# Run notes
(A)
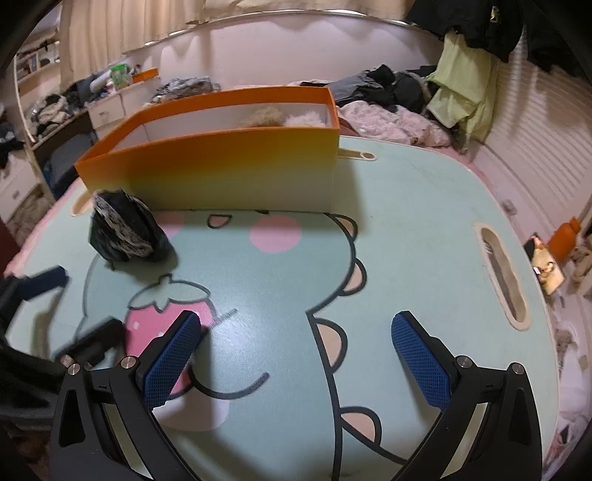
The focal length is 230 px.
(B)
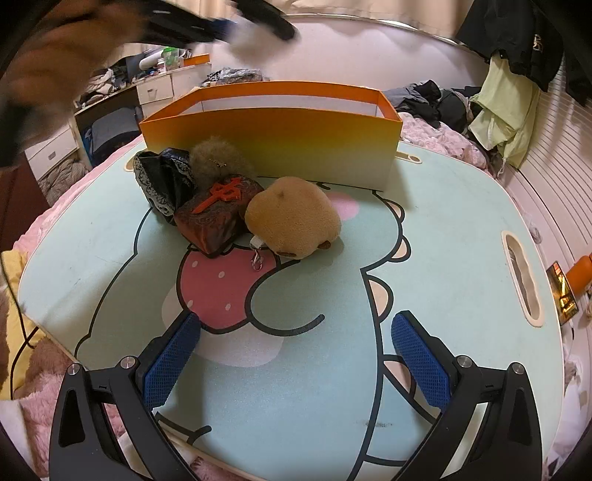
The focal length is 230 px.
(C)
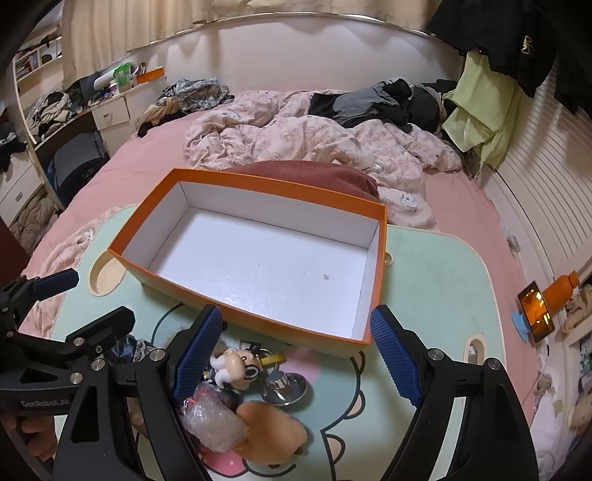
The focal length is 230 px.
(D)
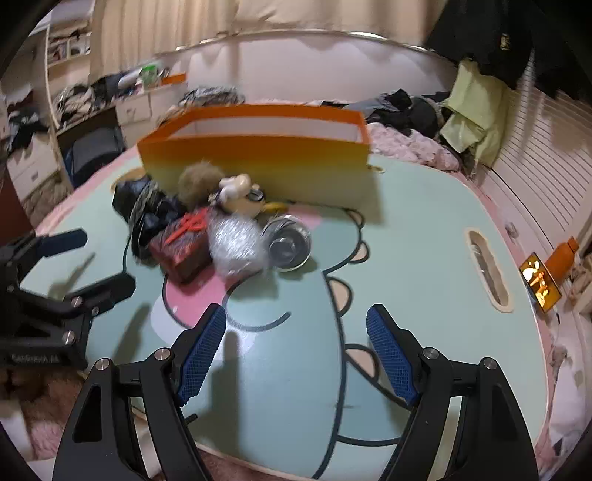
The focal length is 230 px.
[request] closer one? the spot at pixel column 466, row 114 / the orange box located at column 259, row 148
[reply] The orange box located at column 259, row 148
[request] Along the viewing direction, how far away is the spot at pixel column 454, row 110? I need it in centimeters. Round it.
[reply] 67 centimetres
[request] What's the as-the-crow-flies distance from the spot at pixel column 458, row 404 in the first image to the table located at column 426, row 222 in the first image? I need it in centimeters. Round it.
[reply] 14 centimetres
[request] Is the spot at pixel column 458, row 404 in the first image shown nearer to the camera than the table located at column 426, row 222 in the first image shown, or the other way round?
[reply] The spot at pixel column 458, row 404 in the first image shown
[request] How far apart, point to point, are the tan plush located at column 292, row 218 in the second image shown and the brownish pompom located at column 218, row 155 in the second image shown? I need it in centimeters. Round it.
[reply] 7 centimetres
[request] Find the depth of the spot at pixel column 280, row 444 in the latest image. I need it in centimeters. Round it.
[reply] 8 centimetres
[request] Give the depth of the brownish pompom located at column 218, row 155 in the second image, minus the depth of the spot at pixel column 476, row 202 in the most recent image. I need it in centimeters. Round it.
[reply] -9 centimetres
